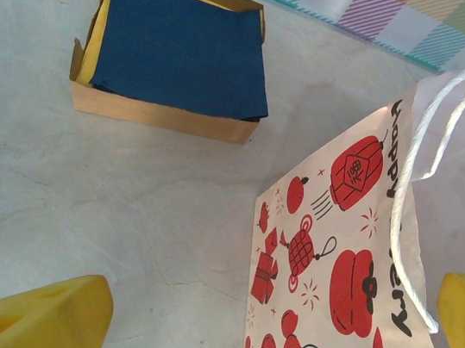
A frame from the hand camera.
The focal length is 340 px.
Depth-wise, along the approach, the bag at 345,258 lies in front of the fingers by 12.0 cm.
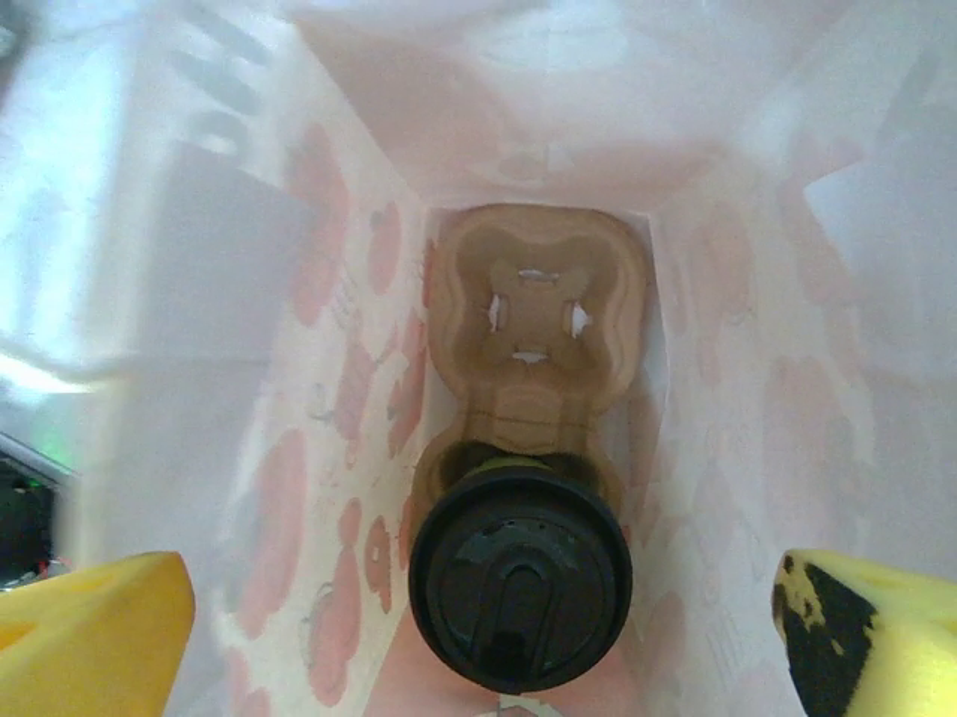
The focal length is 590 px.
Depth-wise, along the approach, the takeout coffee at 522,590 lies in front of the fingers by 9.0 cm.
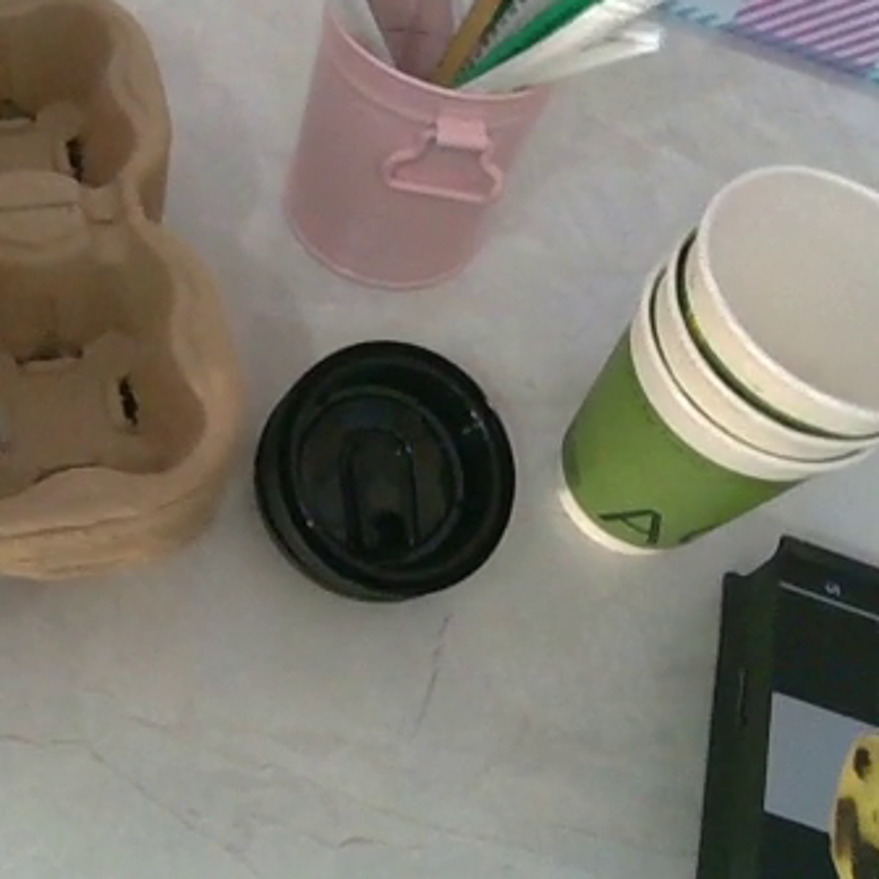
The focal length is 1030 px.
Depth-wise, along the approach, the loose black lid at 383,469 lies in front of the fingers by 25.7 cm.
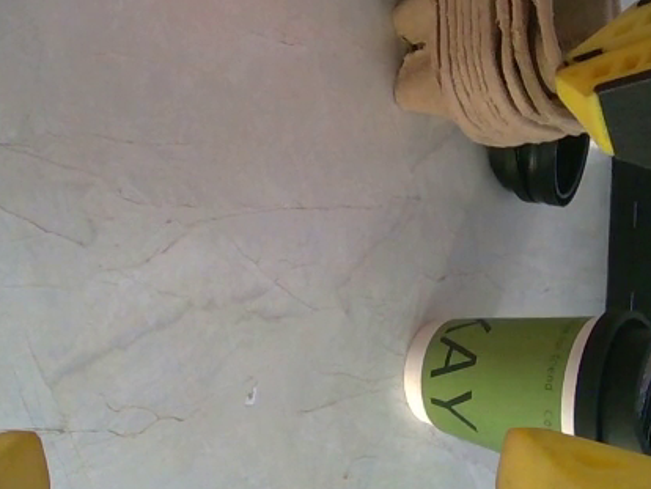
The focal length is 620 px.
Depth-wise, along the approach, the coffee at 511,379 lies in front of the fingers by 16.6 cm.
